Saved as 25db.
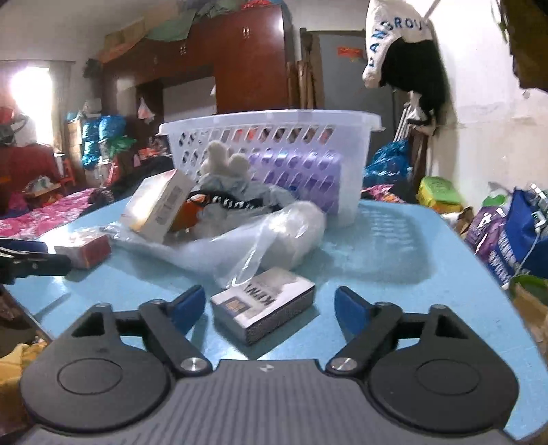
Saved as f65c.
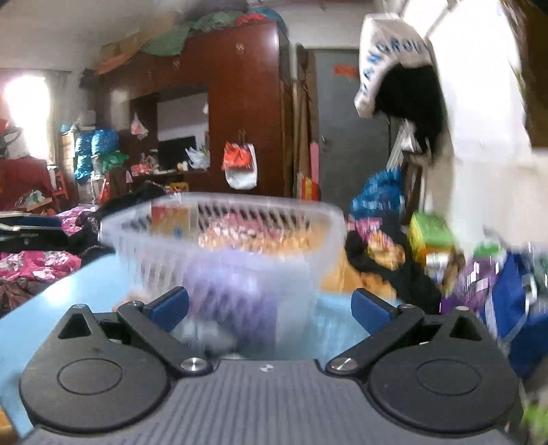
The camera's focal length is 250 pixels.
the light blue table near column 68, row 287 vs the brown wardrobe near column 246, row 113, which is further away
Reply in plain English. My answer is the brown wardrobe.
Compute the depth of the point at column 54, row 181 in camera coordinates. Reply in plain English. 2.39 m, roughly.
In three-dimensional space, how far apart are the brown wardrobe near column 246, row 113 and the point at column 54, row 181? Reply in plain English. My estimate is 2.62 m.
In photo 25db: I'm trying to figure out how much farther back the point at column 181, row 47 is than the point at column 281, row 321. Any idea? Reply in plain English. Around 2.11 m, I think.
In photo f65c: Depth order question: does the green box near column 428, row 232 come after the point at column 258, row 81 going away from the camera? no
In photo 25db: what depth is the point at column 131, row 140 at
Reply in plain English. 2.72 m or so.
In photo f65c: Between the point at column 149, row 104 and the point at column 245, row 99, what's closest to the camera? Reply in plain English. Looks like the point at column 245, row 99.
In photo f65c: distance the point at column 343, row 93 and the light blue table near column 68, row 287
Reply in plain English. About 2.68 m apart.
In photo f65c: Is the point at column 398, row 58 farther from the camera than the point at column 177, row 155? no
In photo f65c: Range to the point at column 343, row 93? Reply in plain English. Maybe 2.28 m.
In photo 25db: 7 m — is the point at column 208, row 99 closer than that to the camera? yes
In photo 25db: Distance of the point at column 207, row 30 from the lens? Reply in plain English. Somewhere near 2.11 m.
